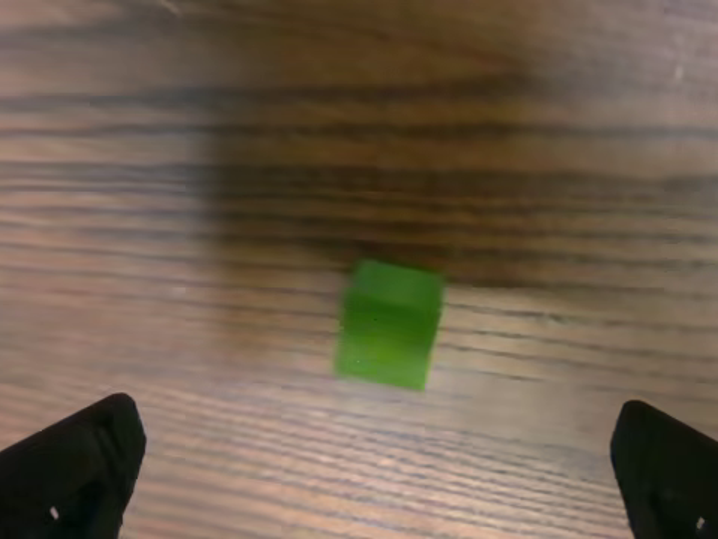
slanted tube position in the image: slanted tube not visible
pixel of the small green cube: [391, 325]
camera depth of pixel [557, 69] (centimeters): 12.5
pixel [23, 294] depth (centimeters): 17.5
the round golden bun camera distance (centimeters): round golden bun not found
